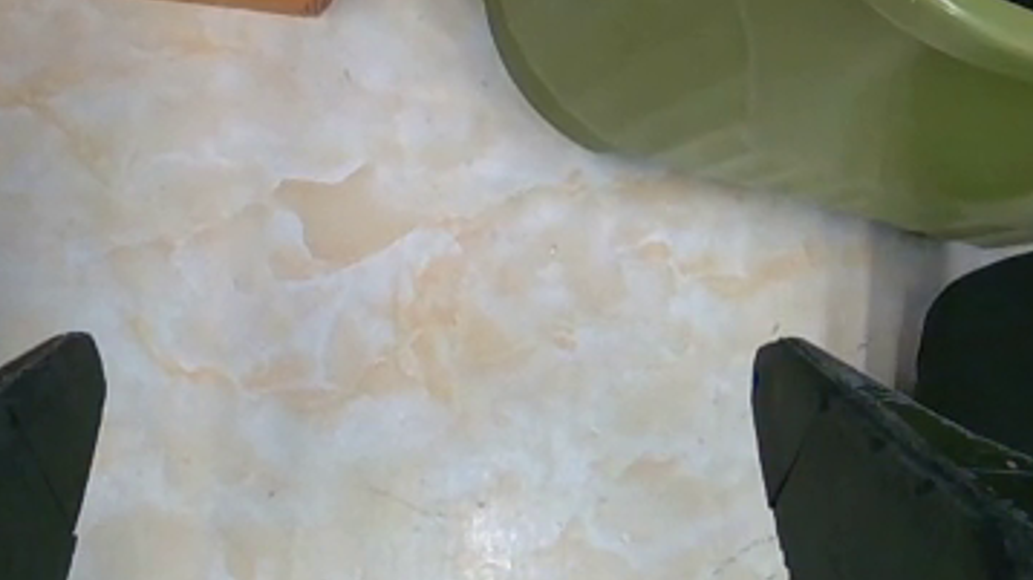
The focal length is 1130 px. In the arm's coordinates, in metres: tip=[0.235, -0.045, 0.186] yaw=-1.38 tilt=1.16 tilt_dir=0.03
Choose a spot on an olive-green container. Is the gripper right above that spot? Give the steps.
Olive-green container: at (711, 7)
Where the gripper would land: (226, 452)
Offset right in the image ≈ 0.087 m
Offset up in the image ≈ 0.092 m
Image right, in the arm's axes = (cos(yaw), sin(yaw)) = (cos(-1.38), sin(-1.38)) = (0.190, -0.982)
Image up, in the arm's axes = (-sin(yaw), cos(yaw)) = (0.982, 0.190)
Move = offset right · image right + offset up · image up = 0.087 · (0.190, -0.982) + 0.092 · (0.982, 0.190) = (0.107, -0.068) m
Goal = tip + move = (0.235, -0.045) + (0.107, -0.068) = (0.342, -0.113) m
Length of the move = √(0.107² + (-0.068)²) = 0.127 m
Lined up (within 0.02 m)? 0.127 ≥ 0.02, so no
